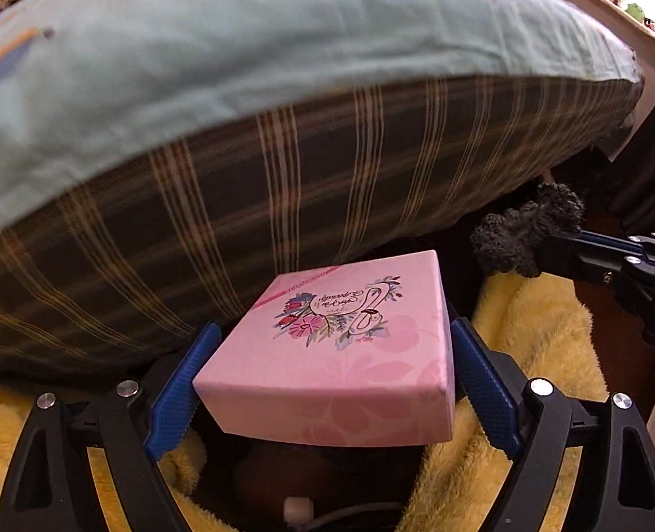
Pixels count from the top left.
Tell me if the pink box at column 346, row 344 is beyond 190mm from the camera.
(a) Yes
(b) No
b
Tell me if the yellow fleece at column 544, row 328 is beyond 200mm from the camera.
(a) No
(b) Yes
b
Tell me if the bed at column 284, row 58 is beyond 46mm from the camera.
(a) Yes
(b) No
a
Tell me if the point at column 464, row 201 is beyond 100mm from the camera.
(a) Yes
(b) No
a
